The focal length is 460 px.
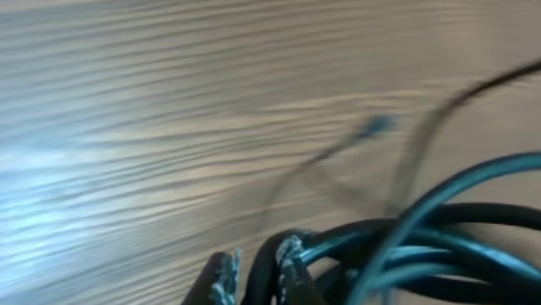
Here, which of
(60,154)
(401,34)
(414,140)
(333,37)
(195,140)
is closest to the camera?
(60,154)

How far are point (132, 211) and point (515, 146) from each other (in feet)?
1.561

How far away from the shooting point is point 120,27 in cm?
29.4

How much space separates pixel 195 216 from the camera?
0.291m

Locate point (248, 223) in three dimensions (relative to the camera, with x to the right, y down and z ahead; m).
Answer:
(-0.015, 0.047, 0.313)

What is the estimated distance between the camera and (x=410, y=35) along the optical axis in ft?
1.612

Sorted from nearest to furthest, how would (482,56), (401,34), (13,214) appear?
(13,214), (401,34), (482,56)

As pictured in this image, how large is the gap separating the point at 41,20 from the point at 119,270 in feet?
0.508

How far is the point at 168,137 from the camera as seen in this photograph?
0.967 feet

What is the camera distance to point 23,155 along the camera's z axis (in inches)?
9.52

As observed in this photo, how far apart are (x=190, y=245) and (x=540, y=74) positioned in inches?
23.83

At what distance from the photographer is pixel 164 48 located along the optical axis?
30.9 centimetres

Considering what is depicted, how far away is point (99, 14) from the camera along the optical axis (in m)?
0.288

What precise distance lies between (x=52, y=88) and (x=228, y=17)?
148mm

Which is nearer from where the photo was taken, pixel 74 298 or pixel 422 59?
pixel 74 298

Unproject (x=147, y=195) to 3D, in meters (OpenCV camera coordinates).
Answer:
(-0.075, 0.026, 0.277)

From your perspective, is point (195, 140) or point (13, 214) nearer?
point (13, 214)

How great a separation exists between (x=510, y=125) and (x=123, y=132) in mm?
485

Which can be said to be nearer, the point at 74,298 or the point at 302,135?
the point at 74,298

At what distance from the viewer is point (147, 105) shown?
292 mm

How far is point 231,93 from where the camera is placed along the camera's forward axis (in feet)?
1.089

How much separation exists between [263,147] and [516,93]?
0.427 meters

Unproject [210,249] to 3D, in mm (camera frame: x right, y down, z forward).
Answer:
(-38, 61, 291)
